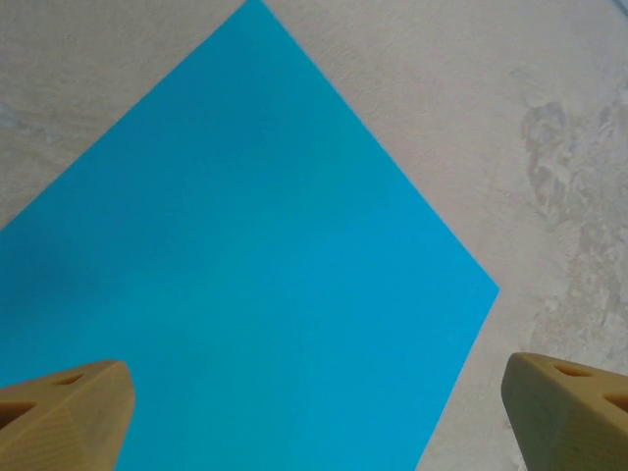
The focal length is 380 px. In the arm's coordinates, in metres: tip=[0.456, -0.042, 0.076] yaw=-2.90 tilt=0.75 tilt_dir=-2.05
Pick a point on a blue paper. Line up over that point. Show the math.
Blue paper: pixel (236, 245)
Going straight down, the gripper lands at: (234, 336)
Gap right in the picture ≈ 0.000 m
Gap up in the picture ≈ 0.034 m
Picture right, in the arm's axes = (cos(yaw), sin(yaw)) = (cos(-2.90), sin(-2.90)) = (-0.971, -0.239)
Picture up, in the arm's axes = (-sin(yaw), cos(yaw)) = (0.239, -0.971)
Move = gap right * picture right + gap up * picture up = 0.000 * (-0.971, -0.239) + 0.034 * (0.239, -0.971) = (0.008, -0.033) m
New position = tip + move = (0.456, -0.042) + (0.008, -0.033) = (0.464, -0.075) m
Distance to move = sqrt(0.008^2 + (-0.033)^2) = 0.034 m
Already lined up (within 0.02 m)? 0.034 >= 0.02, so no
